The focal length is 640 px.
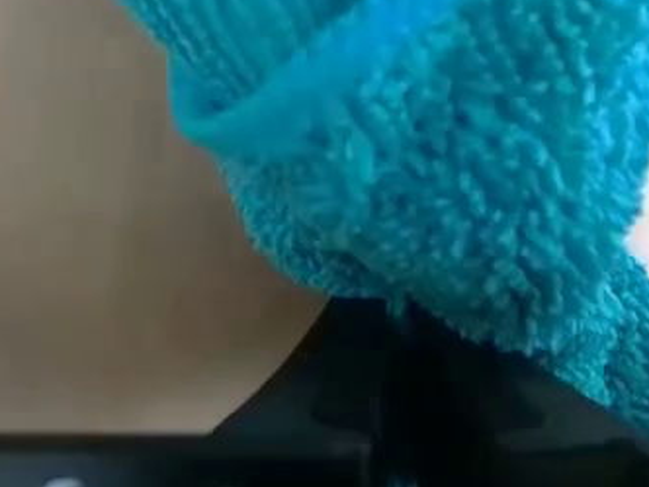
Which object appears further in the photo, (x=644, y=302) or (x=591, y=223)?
(x=644, y=302)

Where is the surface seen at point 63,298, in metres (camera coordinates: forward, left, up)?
(0.092, 0.038, -0.008)

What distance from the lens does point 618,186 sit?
0.265ft

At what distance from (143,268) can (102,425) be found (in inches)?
0.97

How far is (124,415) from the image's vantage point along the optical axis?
99mm

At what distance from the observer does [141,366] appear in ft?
0.323

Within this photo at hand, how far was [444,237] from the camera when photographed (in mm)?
78

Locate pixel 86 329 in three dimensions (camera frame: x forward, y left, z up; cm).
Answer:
(9.4, 3.5, -1.3)

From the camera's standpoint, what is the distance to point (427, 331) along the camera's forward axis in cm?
8.3

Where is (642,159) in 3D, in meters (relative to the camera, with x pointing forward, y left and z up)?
(0.082, -0.041, 0.011)

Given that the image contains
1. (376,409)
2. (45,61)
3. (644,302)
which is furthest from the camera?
(644,302)

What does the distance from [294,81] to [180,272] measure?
0.137ft

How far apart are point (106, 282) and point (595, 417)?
6.7 cm

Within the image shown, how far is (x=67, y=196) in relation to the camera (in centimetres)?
8.9

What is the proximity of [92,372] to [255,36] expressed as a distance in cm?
5.7

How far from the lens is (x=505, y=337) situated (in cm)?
8.8

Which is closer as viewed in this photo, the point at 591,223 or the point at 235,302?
the point at 591,223

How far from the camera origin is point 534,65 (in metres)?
0.071

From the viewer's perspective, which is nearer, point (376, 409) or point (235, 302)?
point (376, 409)

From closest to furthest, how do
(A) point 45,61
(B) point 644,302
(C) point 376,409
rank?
(C) point 376,409 → (A) point 45,61 → (B) point 644,302

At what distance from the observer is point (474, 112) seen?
0.239 feet

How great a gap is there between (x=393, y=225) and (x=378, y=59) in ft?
0.066

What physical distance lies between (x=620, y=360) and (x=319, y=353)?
64mm
